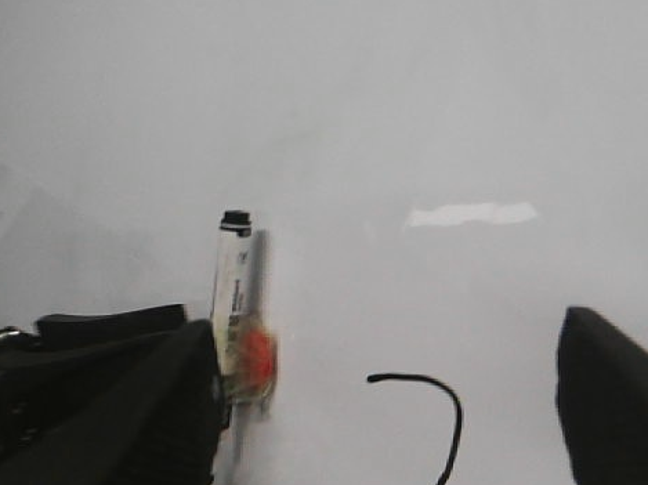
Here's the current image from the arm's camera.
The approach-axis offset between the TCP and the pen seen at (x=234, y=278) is 0.21 metres.
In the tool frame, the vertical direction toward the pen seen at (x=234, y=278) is down.
